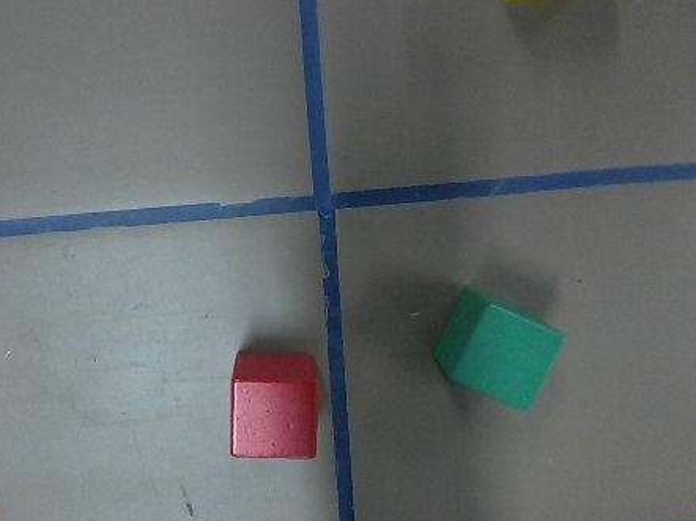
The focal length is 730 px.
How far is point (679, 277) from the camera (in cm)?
44.8
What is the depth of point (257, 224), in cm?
44.1
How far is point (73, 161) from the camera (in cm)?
43.2
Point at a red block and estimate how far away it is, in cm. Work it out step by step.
Pixel: (274, 386)
Edges: (275, 354), (275, 457)
Size in pixels = 457 - 354 = 103 px
Physical size ~ 6.3 cm
Depth = focal length * physical size / size in pixels = 730 * 6.3 / 103 = 44.7 cm
